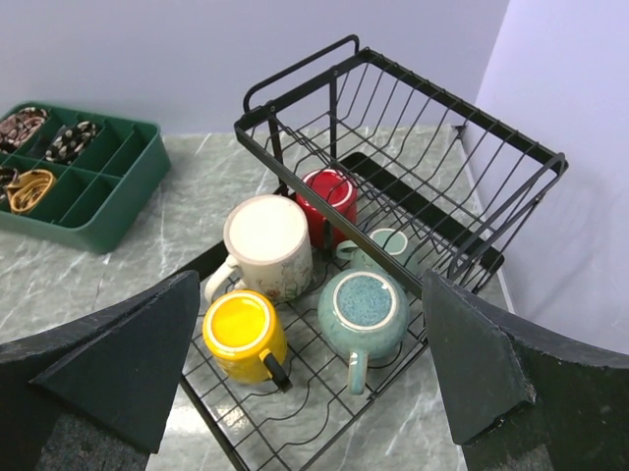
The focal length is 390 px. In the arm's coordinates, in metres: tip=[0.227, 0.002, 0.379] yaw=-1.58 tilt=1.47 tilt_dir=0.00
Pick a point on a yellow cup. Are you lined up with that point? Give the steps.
Yellow cup: at (243, 333)
Where the gripper would land, going straight down: (335, 420)
Gap right in the picture ≈ -0.097 m
Gap up in the picture ≈ 0.073 m
Picture right, in the arm's axes = (cos(yaw), sin(yaw)) = (cos(-1.58), sin(-1.58)) = (-0.009, -1.000)
Picture up, in the arm's axes = (-sin(yaw), cos(yaw)) = (1.000, -0.009)
Move = gap right × picture right + gap up × picture up = -0.097 × (-0.009, -1.000) + 0.073 × (1.000, -0.009) = (0.074, 0.096) m
Target = tip + move = (0.227, 0.002) + (0.074, 0.096) = (0.301, 0.098) m
Distance to move = √(0.074² + 0.096²) = 0.121 m
Lined up (within 0.02 m)? 0.121 ≥ 0.02, so no
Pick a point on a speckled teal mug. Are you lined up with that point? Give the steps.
Speckled teal mug: at (364, 304)
Where the gripper would land, going straight down: (335, 420)
Gap right in the picture ≈ 0.035 m
Gap up in the picture ≈ 0.106 m
Picture right, in the arm's axes = (cos(yaw), sin(yaw)) = (cos(-1.58), sin(-1.58)) = (-0.009, -1.000)
Picture up, in the arm's axes = (-sin(yaw), cos(yaw)) = (1.000, -0.009)
Move = gap right × picture right + gap up × picture up = 0.035 × (-0.009, -1.000) + 0.106 × (1.000, -0.009) = (0.106, -0.036) m
Target = tip + move = (0.227, 0.002) + (0.106, -0.036) = (0.333, -0.034) m
Distance to move = √(0.106² + (-0.036)²) = 0.112 m
Lined up (within 0.02 m)? 0.112 ≥ 0.02, so no
